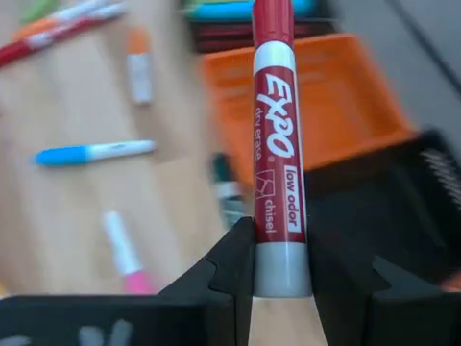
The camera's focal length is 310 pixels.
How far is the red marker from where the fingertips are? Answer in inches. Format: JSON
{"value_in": 1.1}
